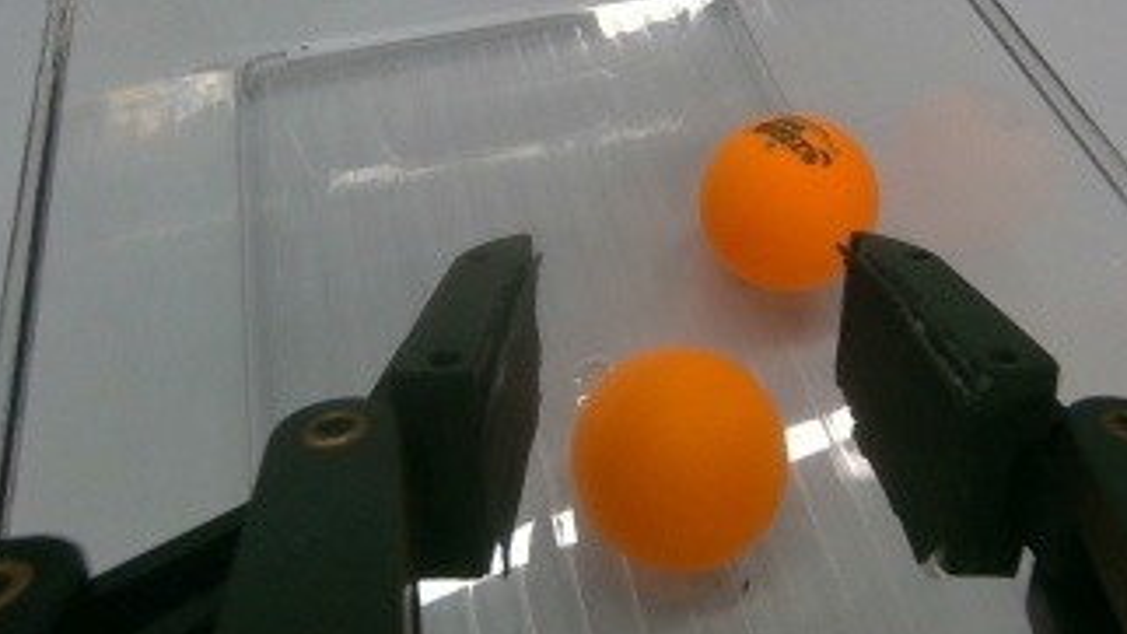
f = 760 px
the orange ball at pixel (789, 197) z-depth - 16.0 cm
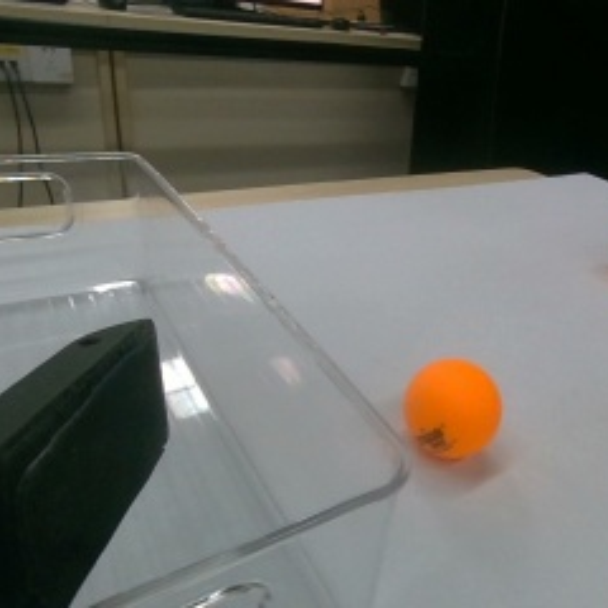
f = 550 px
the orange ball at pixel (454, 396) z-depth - 21.1 cm
